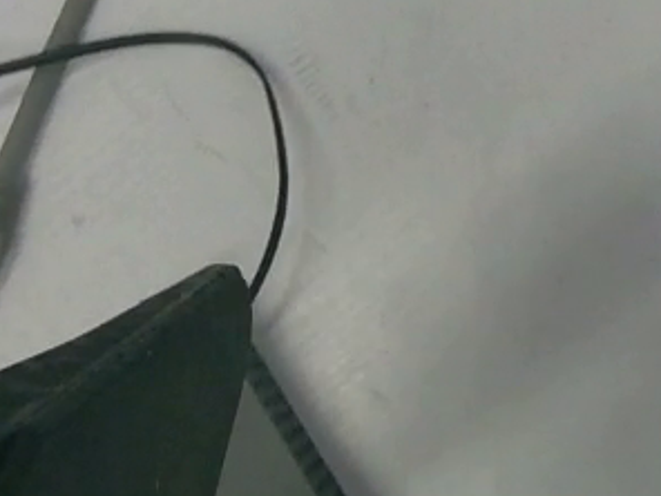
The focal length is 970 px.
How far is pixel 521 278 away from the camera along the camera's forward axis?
0.263 m

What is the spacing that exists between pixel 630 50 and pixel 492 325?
0.086m

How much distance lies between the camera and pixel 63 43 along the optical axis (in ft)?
0.950

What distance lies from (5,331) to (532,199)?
14.8 cm

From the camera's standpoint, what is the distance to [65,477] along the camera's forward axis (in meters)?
0.096

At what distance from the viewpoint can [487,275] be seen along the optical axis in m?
0.265

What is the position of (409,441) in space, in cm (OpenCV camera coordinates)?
(2.2, 5.2, 26.6)

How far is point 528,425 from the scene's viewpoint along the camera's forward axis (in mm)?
260

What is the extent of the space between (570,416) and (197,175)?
0.122 metres

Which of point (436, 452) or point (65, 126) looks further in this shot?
point (65, 126)

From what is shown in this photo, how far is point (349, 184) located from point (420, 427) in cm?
6.9

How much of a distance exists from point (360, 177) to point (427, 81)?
0.033 m

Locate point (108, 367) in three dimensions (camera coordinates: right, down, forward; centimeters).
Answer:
(-2.2, 1.2, 10.7)

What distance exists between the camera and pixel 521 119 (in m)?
0.266

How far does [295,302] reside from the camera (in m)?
0.273

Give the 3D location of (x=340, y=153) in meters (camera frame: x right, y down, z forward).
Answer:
(0.004, -0.027, 0.274)

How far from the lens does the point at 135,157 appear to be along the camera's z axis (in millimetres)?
284

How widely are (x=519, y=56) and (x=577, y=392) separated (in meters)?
0.094

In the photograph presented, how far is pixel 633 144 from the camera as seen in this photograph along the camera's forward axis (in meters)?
0.260
